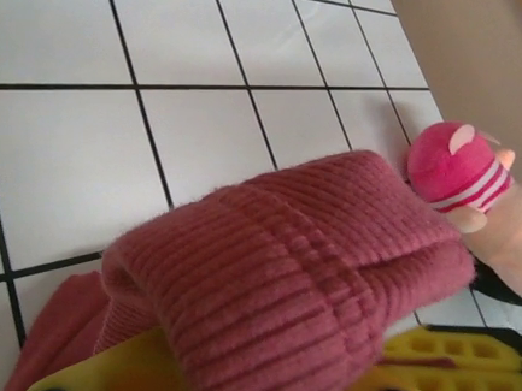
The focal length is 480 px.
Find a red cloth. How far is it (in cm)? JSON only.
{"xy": [274, 280], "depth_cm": 5.9}
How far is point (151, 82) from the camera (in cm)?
31.6
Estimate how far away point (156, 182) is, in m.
0.290
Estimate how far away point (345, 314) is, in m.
0.059
